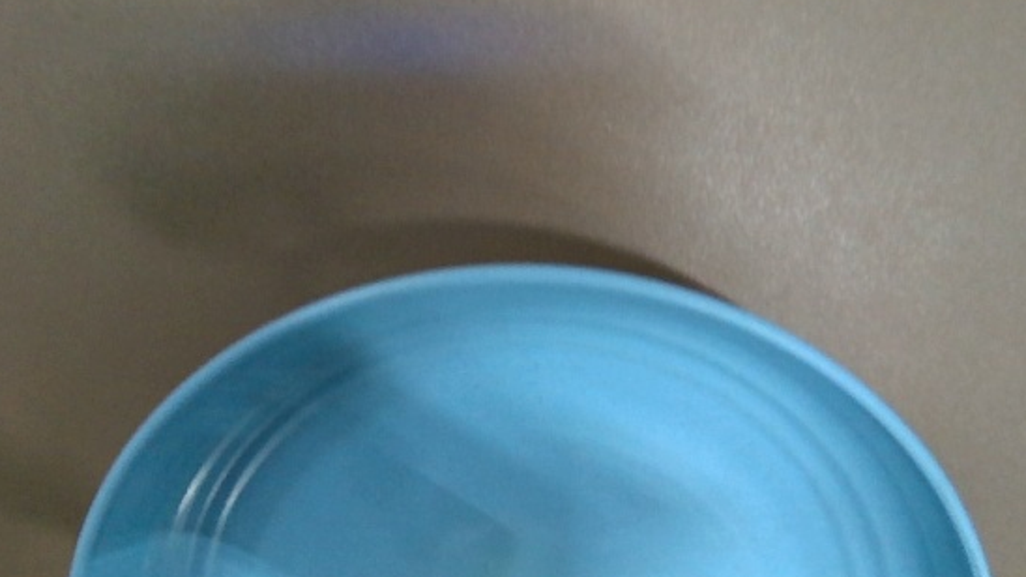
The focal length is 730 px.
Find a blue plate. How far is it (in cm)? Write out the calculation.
Position in the image: (482, 435)
Edge pixels: (102, 489), (983, 558)
Span in pixels = √((983 − 102)² + (558 − 489)²) = 884 px
True span ≈ 17.1 cm
Depth = focal length × true span ÷ span in pixels = 730 × 17.1 ÷ 884 = 14.1 cm
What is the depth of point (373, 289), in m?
0.13
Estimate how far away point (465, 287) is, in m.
0.13
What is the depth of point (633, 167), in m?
0.14
